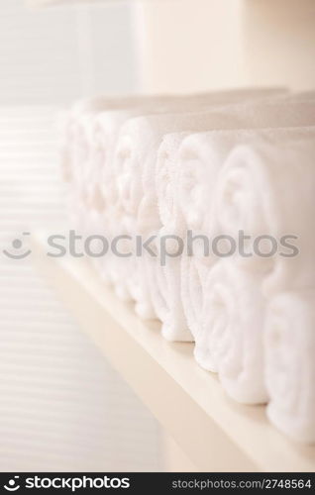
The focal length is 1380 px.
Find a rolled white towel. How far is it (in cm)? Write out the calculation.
Location: (233, 332)
Opposite edges: (225, 259), (242, 402)
Size in the image = sqrt((242 - 225)^2 + (402 - 259)^2) = 144 px
True size: about 12.0 cm
Distance from the camera = focal length * true size / size in the image = 1380 * 12.0 / 144 = 115.0 cm
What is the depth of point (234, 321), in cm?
114.2
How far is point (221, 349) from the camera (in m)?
1.169
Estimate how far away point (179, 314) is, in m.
1.331
